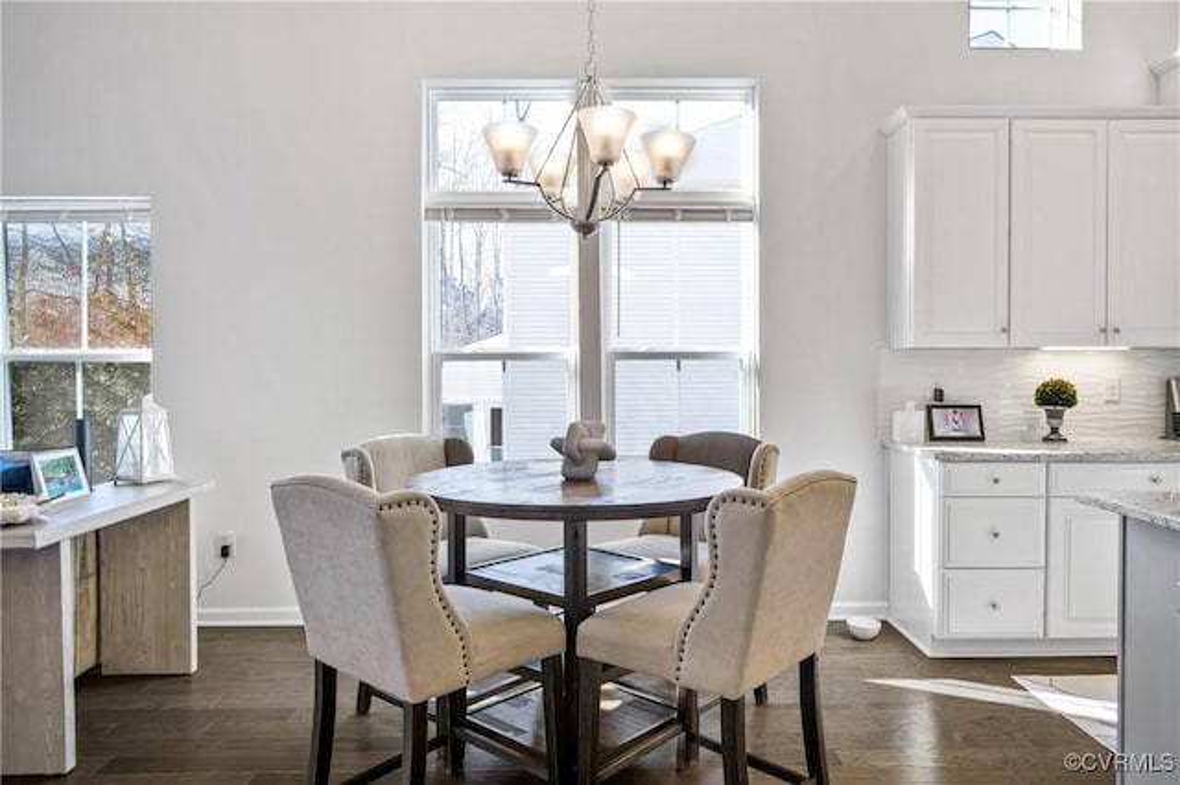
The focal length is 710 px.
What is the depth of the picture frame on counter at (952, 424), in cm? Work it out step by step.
Edge pixels: (926, 422), (983, 422)
Real size ≈ 28.0 cm
Size in the image = 983 − 926 = 57 px
Distance from the camera = focal length × real size / size in the image = 710 × 28.0 / 57 = 348.8 cm
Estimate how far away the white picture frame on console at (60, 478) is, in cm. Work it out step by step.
Edge pixels: (32, 481), (86, 473)
Real size ≈ 19.5 cm
Size in the image = √((86 − 32)² + (481 − 473)²) = 55 px
Distance from the camera = focal length × real size / size in the image = 710 × 19.5 / 55 = 251.7 cm
